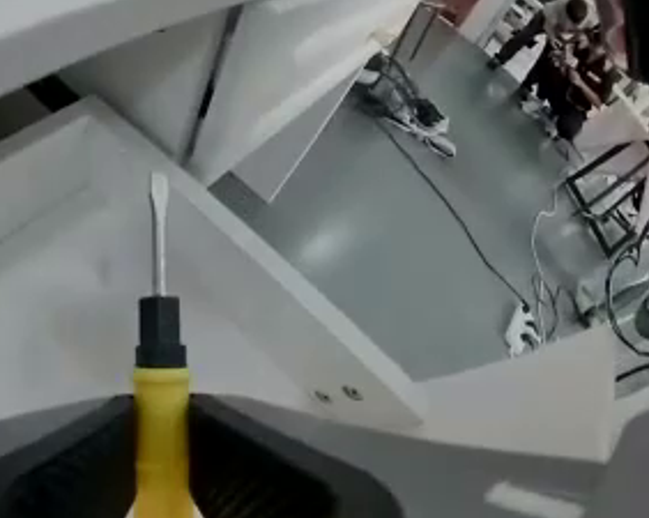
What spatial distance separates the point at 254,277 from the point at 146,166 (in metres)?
0.10

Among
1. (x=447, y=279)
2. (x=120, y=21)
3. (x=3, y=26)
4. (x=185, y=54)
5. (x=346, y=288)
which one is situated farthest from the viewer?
(x=447, y=279)

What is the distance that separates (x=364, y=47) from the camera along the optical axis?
383 mm

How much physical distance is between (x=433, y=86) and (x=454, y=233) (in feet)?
3.64

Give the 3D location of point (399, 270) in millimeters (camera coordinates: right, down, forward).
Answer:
(240, 37, 1200)

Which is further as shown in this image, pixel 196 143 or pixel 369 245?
pixel 369 245

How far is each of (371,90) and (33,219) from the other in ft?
5.01

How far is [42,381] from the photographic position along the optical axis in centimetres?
16.8

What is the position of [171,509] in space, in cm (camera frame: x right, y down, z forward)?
(-4.0, 8.1, 9.1)

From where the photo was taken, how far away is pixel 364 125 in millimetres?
1474

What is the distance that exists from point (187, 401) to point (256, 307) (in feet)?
0.43

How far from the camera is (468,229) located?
154.8 cm

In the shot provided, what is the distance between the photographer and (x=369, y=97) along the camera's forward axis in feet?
4.94

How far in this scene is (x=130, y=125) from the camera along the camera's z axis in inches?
7.41

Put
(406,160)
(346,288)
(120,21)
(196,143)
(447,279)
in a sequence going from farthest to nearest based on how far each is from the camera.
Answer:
(406,160) > (447,279) > (346,288) > (196,143) > (120,21)

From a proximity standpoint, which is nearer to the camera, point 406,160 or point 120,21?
point 120,21

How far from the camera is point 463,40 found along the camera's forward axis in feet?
10.33

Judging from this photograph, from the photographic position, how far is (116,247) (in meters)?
0.23

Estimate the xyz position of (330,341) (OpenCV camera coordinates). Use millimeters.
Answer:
(5, 48, 213)

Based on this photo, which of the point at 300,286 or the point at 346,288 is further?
the point at 346,288

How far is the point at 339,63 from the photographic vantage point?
33.0cm

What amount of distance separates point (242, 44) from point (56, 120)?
0.13 m

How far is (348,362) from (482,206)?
1.68 meters
